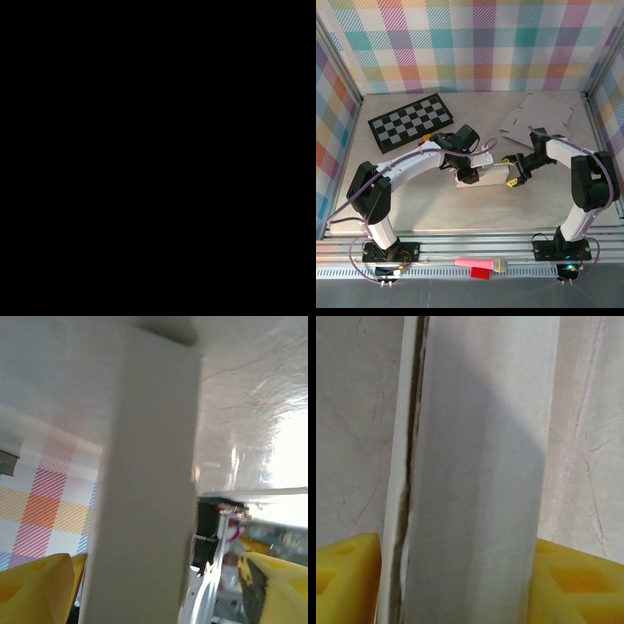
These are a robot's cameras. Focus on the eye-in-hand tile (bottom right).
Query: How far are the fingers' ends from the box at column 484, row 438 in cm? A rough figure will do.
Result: About 4 cm.
